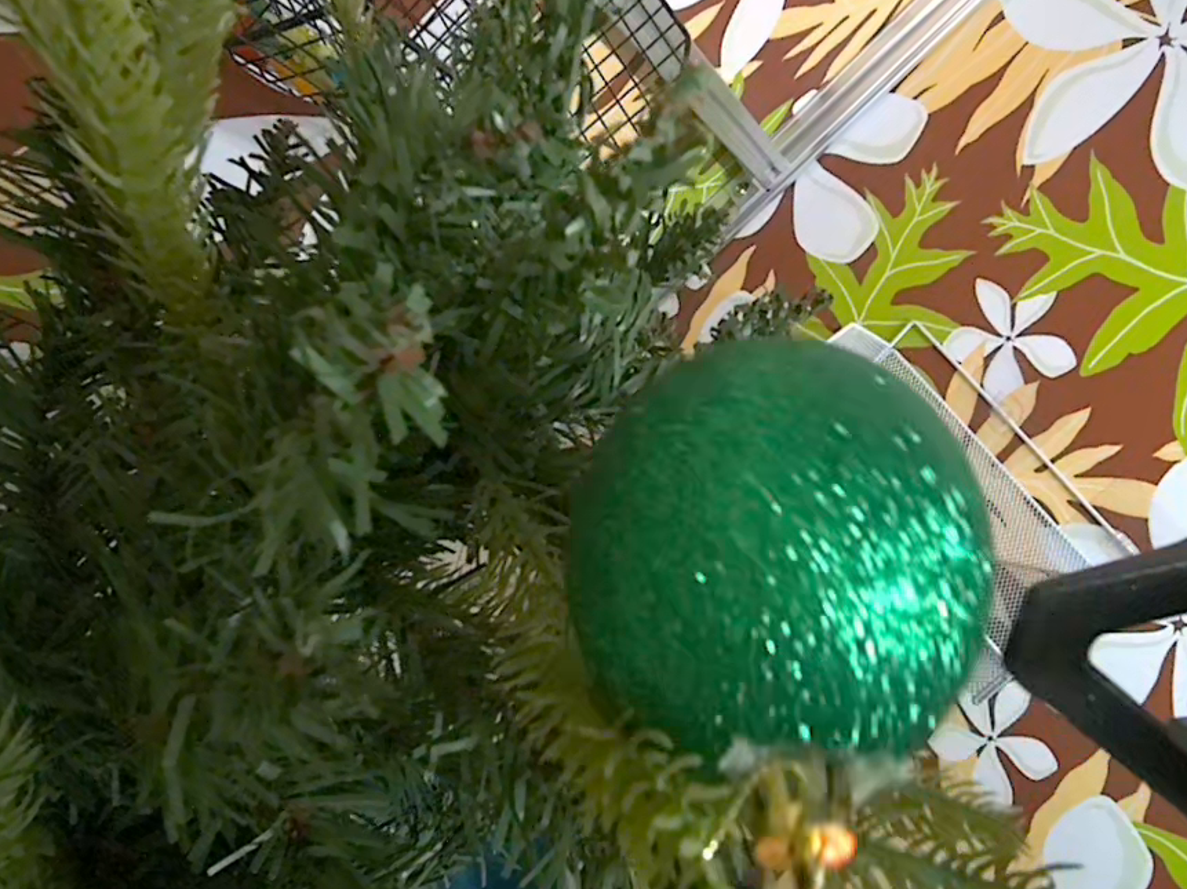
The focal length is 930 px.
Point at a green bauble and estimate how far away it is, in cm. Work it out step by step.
Position in the image: (782, 517)
Edges: (570, 553), (987, 541)
Size in the image = √((987 − 570)² + (553 − 541)²) = 417 px
True size ≈ 4.9 cm
Depth = focal length × true size ÷ size in the image = 930 × 4.9 ÷ 417 = 10.9 cm
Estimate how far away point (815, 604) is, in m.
0.100
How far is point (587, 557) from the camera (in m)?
0.109
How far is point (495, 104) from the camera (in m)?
0.141
